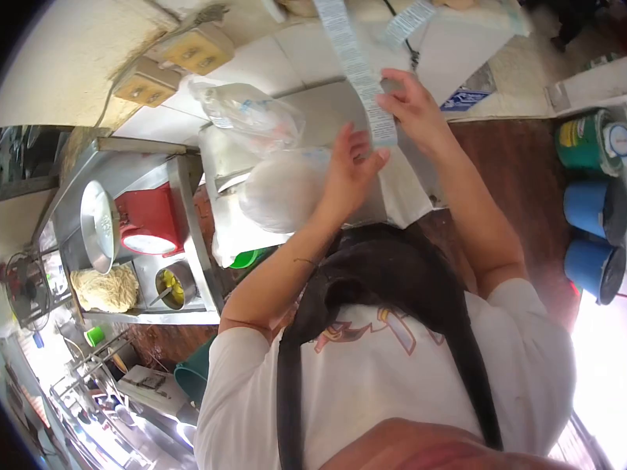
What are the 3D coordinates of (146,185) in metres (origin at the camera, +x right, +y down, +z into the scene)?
(-0.671, -0.196, 0.780)

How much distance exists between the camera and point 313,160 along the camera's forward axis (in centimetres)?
39.5

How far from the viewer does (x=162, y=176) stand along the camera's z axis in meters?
0.744

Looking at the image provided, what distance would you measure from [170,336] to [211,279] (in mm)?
1981

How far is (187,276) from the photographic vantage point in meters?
0.905

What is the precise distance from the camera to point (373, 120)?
0.325m

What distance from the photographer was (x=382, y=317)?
0.797 ft

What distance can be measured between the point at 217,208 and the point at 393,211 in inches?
19.65

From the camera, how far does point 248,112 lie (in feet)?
1.039

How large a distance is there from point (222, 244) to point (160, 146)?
0.415 metres

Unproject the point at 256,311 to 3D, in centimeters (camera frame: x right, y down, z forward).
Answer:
(-8.6, 11.2, 34.0)

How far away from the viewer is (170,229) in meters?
0.758

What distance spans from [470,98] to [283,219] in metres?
1.176

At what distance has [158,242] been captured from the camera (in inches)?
27.01

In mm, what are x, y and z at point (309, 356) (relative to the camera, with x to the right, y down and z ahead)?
(-6, 124, 226)

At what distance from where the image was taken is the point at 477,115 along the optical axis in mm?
1182
